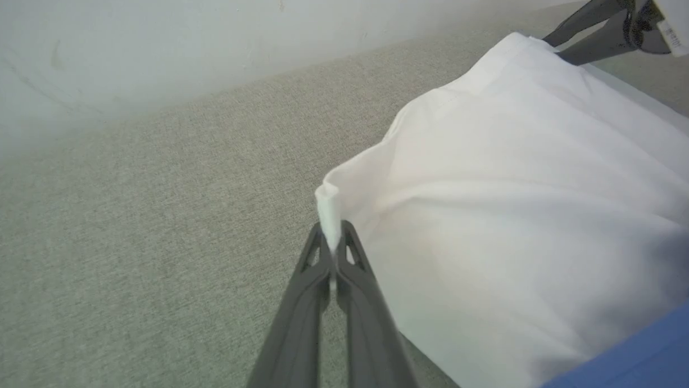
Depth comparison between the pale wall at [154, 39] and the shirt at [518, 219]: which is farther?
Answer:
pale wall
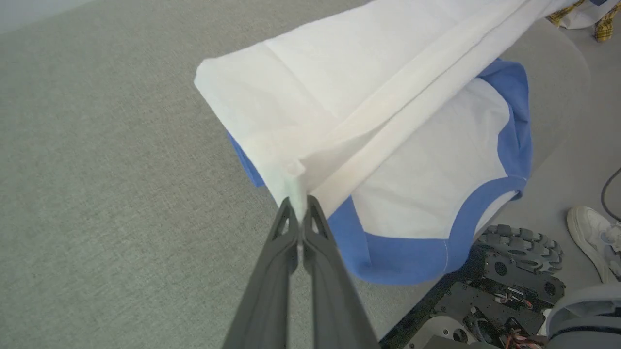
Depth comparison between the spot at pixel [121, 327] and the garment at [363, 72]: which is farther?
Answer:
garment at [363, 72]
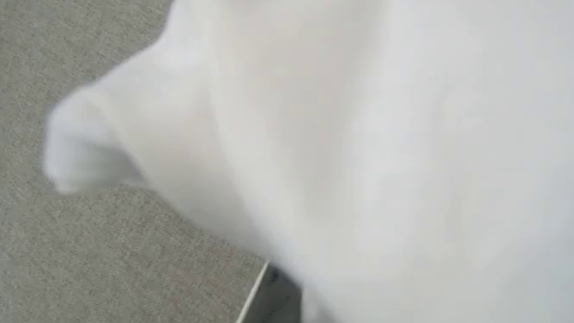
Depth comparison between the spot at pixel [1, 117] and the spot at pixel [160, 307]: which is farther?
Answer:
spot at pixel [1, 117]
